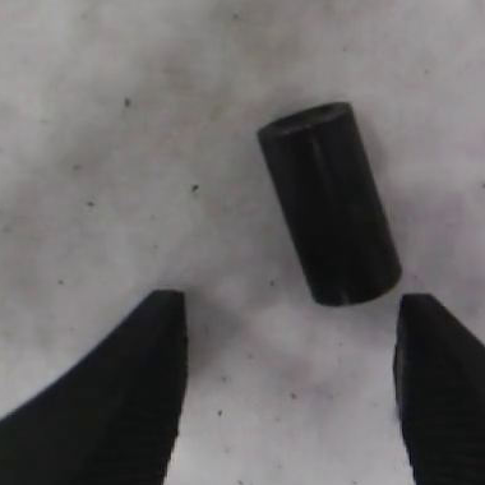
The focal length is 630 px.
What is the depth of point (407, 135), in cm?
12.4
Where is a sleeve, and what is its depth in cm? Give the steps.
Position in the image: (329, 204)
Opposite edges: (301, 111), (361, 303)
Size in the image = √((361 − 301)² + (303 − 111)²) = 201 px
Actual size ≈ 3.6 cm
Distance = focal length × actual size / size in the image = 630 × 3.6 / 201 = 11.3 cm
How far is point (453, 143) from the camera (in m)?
0.126
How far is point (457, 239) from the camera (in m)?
0.129
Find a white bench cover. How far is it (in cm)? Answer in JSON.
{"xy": [27, 29], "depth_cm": 11.0}
